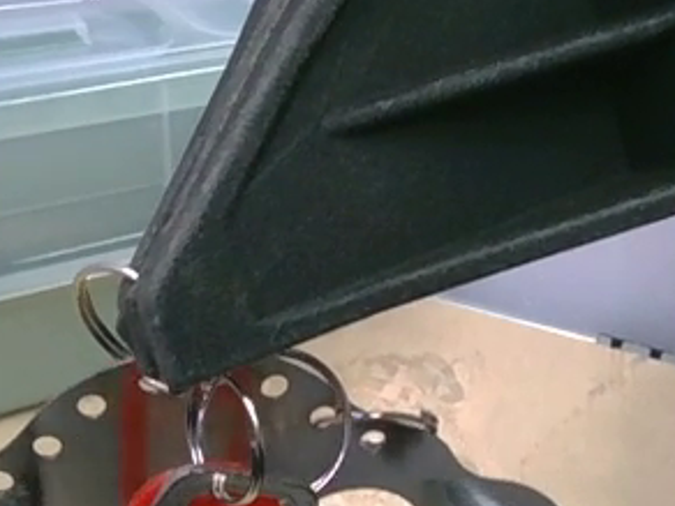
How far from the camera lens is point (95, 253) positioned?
0.575 metres

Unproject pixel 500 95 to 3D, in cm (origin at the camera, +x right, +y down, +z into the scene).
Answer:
(2.1, -2.0, 13.2)

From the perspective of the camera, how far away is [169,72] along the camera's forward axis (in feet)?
1.865

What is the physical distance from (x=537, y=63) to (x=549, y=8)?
0.036 ft

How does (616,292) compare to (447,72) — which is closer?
(447,72)

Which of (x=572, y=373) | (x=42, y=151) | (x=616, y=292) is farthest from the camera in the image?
(x=616, y=292)

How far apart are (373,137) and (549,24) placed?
0.099ft

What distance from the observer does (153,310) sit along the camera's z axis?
11.5 centimetres

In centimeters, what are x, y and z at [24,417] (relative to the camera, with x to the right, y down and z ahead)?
(-20.0, 10.4, 61.7)

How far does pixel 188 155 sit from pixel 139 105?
446 mm

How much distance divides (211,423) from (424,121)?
0.164 feet

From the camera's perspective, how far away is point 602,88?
13.9 centimetres

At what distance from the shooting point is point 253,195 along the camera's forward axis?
0.119 meters

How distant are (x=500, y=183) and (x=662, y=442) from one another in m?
0.565

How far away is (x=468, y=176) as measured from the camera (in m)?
0.131

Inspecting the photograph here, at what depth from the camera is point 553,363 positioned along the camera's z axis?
714 millimetres

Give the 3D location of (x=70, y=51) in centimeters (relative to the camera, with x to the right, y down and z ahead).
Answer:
(-15.5, -11.5, 57.8)

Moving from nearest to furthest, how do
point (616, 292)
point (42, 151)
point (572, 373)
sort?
point (42, 151), point (572, 373), point (616, 292)

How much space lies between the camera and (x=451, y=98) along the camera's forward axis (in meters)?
0.127

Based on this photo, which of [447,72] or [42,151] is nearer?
[447,72]

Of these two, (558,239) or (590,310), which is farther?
(590,310)

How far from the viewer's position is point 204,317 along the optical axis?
11.7cm
